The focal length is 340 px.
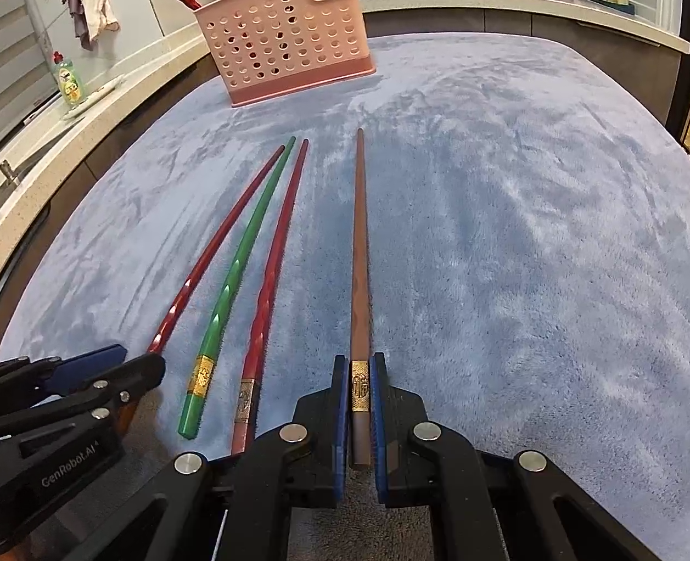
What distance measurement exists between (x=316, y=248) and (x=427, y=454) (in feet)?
0.435

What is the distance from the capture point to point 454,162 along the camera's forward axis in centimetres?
20.1

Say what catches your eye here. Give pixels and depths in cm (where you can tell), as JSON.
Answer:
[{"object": "pink perforated utensil basket", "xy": [284, 37], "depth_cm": 30.1}, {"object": "green dish-soap bottle", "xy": [69, 81]}, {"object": "blue-grey plush cloth", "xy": [551, 242], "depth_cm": 14.8}, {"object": "pale kitchen counter", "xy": [524, 1]}, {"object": "brown chopstick", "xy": [361, 271], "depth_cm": 16.1}, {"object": "tiled wall", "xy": [135, 4]}]

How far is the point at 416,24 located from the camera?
2.005 feet

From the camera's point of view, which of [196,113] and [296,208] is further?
[196,113]

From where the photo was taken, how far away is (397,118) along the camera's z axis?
253 millimetres

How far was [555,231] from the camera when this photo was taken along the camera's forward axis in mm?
152

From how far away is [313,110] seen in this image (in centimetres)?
30.0

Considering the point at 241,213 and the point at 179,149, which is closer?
the point at 241,213

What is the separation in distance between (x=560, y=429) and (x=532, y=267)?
77 millimetres

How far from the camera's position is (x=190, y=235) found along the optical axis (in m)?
0.221

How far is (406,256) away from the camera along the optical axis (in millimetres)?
165

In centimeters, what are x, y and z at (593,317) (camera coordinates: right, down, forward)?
(10.9, 1.6, 12.0)

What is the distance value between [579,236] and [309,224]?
0.151 metres

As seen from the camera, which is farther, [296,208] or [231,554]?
[296,208]

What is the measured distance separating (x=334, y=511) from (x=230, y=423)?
0.058m

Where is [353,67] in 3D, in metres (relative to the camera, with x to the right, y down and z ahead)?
(0.007, -0.244, 0.337)

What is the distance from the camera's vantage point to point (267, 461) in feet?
0.206
